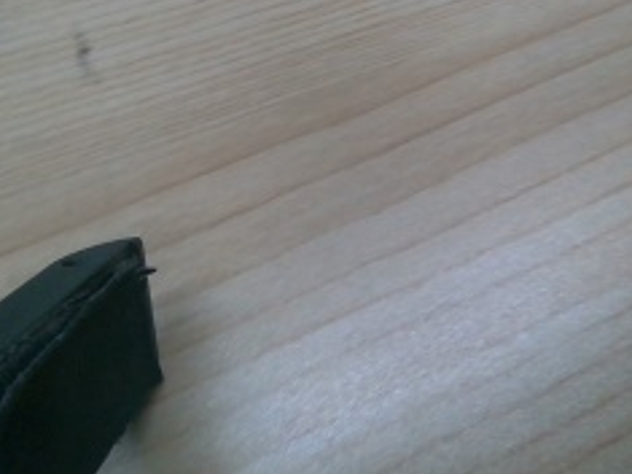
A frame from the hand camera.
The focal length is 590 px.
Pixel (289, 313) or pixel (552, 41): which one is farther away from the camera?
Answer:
pixel (552, 41)
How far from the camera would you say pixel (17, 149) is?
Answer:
about 0.129 m
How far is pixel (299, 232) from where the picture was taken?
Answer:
about 0.117 m
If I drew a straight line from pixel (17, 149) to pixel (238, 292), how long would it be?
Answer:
about 0.058 m
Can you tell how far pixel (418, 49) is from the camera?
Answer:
about 0.133 m
